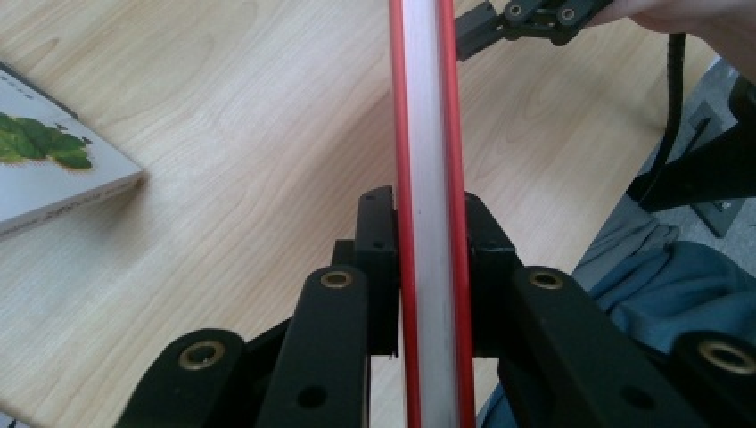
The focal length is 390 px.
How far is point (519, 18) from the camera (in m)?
0.18
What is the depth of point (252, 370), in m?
0.06
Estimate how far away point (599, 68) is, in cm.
37.8
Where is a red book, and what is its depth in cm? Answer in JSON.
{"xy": [437, 327], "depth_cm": 7.5}
